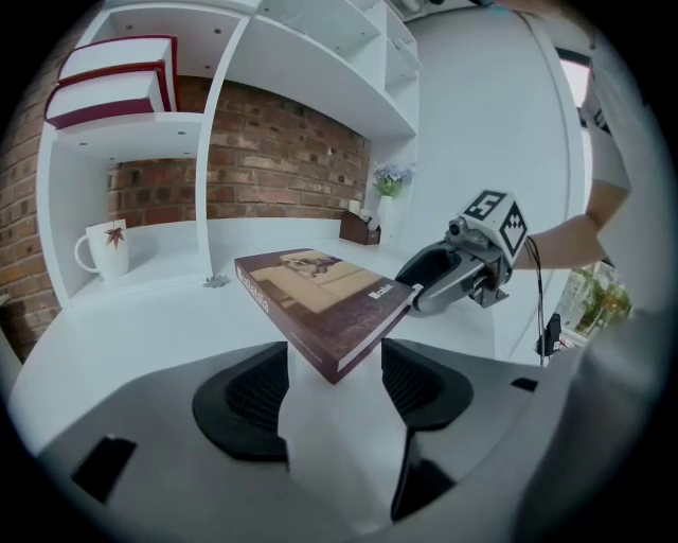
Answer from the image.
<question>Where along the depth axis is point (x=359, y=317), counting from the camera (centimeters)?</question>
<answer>14.1cm</answer>
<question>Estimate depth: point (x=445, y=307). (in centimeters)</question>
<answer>23.1cm</answer>
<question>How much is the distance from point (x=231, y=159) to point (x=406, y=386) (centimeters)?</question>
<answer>64.3cm</answer>
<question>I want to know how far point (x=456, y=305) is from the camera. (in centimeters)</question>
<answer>23.6cm</answer>
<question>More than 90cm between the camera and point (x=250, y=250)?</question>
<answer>no</answer>
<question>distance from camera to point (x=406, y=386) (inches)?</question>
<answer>2.6in</answer>
